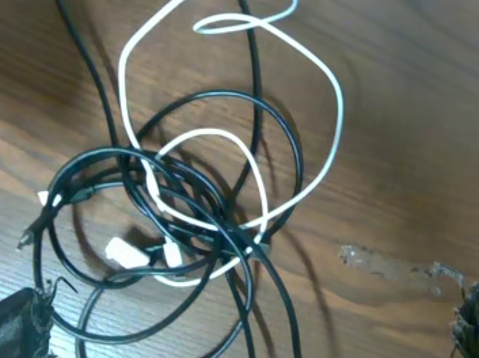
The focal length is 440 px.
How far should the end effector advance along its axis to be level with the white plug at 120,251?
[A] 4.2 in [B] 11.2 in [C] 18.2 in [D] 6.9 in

D

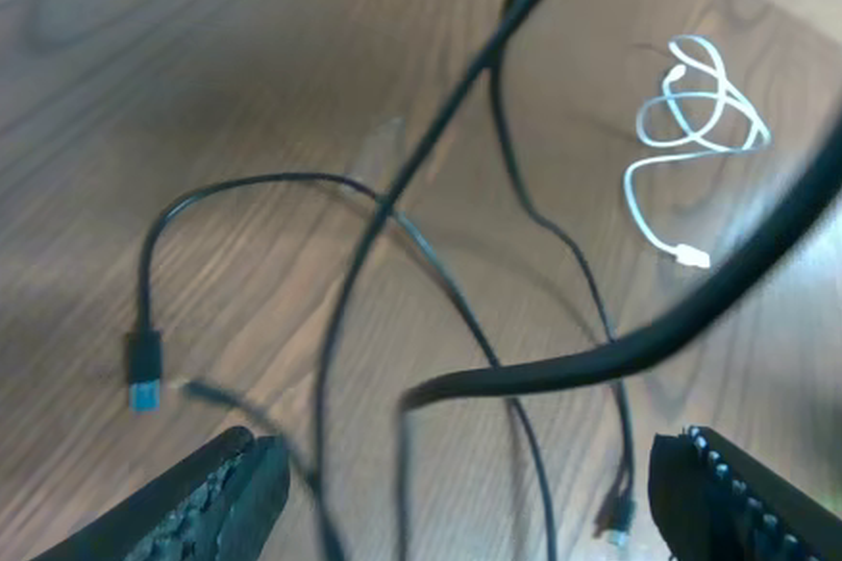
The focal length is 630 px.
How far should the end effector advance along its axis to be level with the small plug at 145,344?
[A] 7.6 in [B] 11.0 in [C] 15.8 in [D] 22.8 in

A

